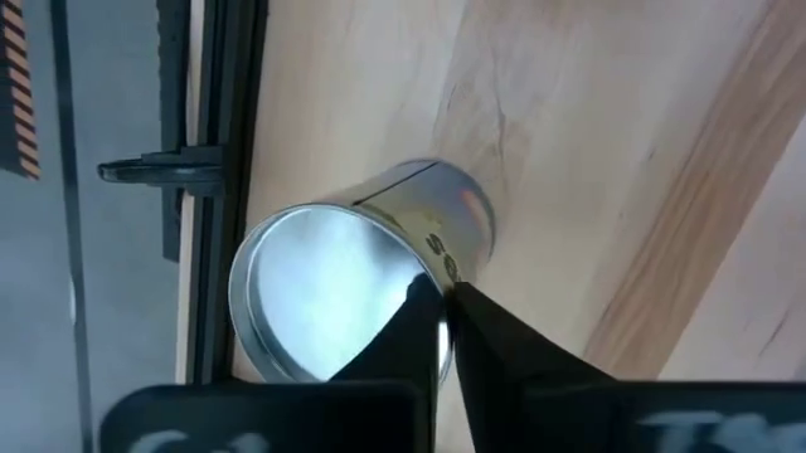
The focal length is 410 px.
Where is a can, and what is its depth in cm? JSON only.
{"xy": [331, 258], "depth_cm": 12.5}
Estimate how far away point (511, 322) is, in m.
0.080
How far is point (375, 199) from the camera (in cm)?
12.0
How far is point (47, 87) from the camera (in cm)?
111.8
